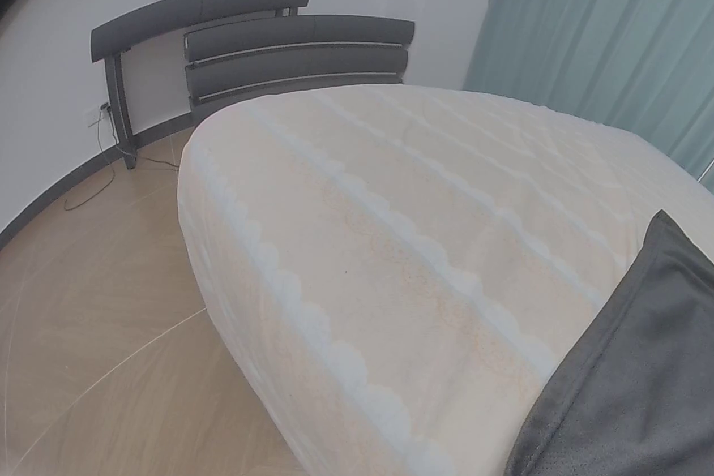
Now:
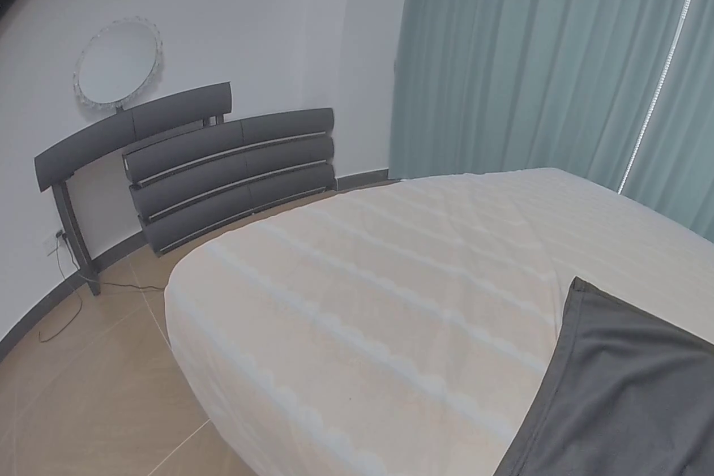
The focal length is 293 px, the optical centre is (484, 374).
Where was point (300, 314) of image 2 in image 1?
[318, 172]
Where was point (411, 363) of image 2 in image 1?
[441, 250]
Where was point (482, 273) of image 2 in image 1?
[550, 188]
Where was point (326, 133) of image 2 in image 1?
[402, 46]
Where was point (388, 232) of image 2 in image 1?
[448, 125]
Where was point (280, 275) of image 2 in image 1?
[310, 134]
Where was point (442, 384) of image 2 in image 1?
[476, 285]
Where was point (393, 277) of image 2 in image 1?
[444, 161]
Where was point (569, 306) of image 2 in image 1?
[644, 254]
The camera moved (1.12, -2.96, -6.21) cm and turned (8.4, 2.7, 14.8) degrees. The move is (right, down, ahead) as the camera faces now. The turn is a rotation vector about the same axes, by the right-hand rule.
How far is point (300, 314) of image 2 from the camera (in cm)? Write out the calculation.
Same point in image 1: (318, 172)
Lens distortion: too large to triangulate
Depth ≈ 24.1 cm
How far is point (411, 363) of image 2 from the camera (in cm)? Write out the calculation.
Same point in image 1: (441, 250)
Lens distortion: too large to triangulate
Depth ≈ 23.1 cm
